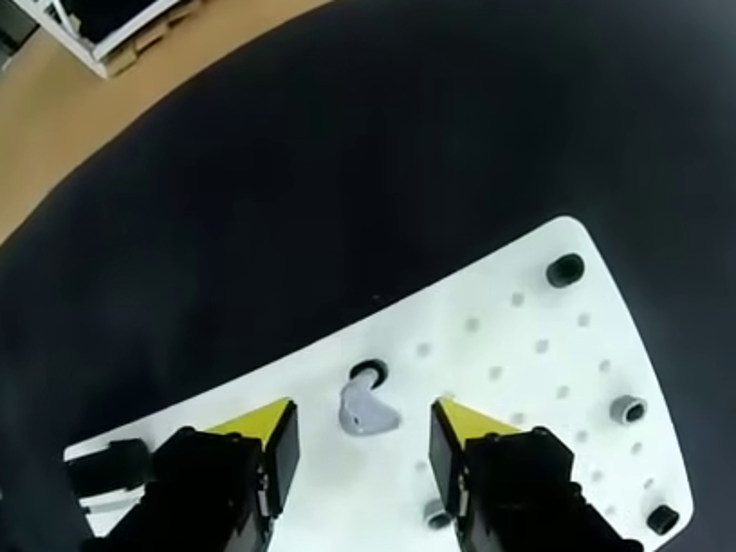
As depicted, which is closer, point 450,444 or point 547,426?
point 450,444

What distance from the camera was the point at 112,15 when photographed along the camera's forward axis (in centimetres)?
110.1

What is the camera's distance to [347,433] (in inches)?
5.28

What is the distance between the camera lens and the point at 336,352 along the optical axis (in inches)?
5.58

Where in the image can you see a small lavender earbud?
[368,414]

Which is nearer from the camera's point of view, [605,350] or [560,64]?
[605,350]

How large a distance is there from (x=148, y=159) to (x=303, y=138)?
99 mm

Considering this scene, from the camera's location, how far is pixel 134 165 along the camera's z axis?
0.19 meters

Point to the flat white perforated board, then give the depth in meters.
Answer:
(543,372), 0.127 meters

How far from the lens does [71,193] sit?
0.20 metres

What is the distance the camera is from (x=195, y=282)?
16.6cm

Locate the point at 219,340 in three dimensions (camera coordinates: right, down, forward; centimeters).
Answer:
(-6.6, 2.8, 15.9)

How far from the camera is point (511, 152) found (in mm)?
151

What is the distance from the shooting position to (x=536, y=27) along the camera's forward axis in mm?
162

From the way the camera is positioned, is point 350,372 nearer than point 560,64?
Yes

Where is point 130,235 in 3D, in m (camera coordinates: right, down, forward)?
(-0.130, -0.022, 0.180)

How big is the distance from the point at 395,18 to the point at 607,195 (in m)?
0.14

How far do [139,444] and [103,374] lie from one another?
5.5cm

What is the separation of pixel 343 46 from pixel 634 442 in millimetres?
234
